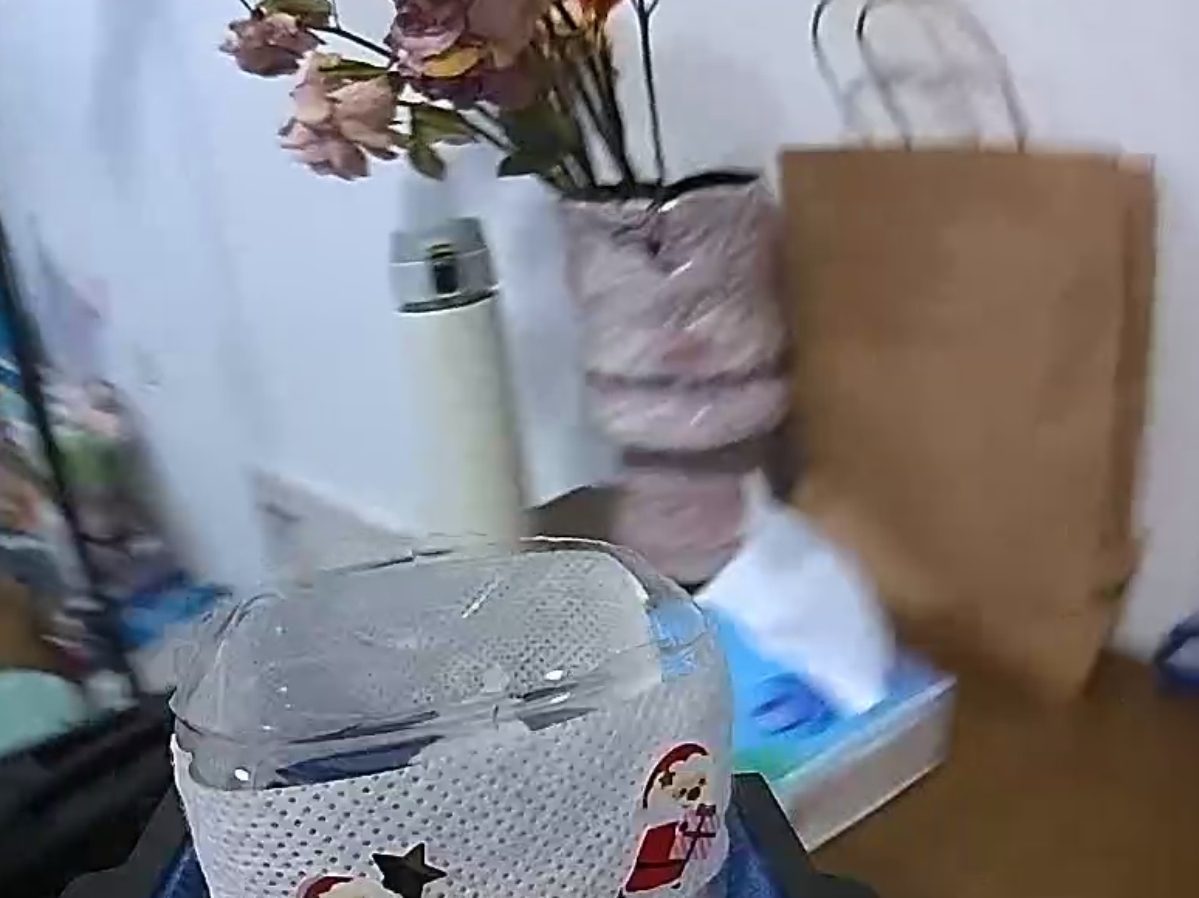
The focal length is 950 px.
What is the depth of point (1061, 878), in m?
0.313
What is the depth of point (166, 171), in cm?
123.5
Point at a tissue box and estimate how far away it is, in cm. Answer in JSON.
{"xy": [835, 767], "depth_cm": 34.7}
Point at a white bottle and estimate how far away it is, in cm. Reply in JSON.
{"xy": [439, 263], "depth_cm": 51.7}
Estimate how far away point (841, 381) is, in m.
0.488
